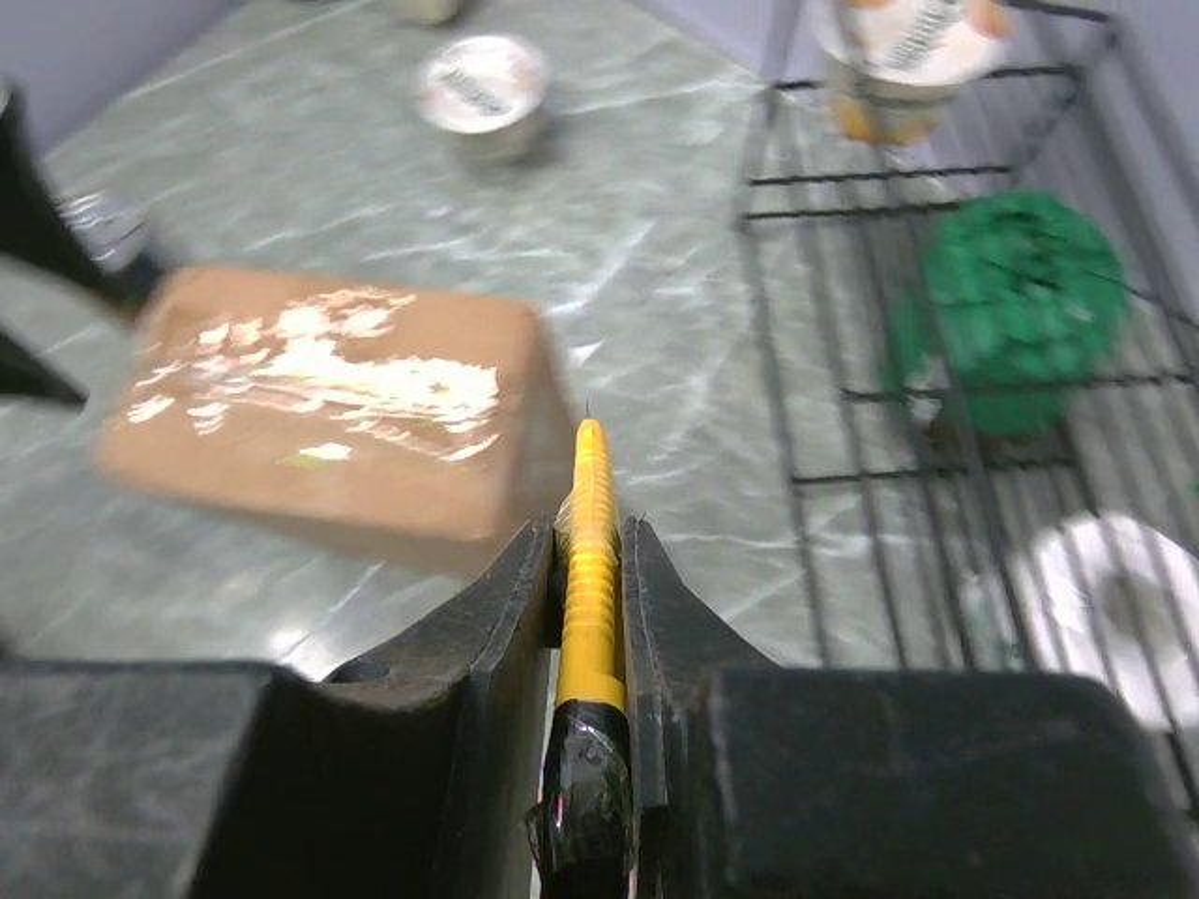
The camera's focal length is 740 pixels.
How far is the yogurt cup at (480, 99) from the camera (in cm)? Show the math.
True size ≈ 9.7 cm
Edge pixels: (418, 99), (544, 99)
Apparent size = 544 − 418 = 126 px
Distance = focal length × true size / apparent size = 740 × 9.7 / 126 = 57.0 cm
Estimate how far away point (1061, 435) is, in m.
0.486
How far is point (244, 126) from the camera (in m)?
0.642
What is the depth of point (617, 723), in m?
0.092
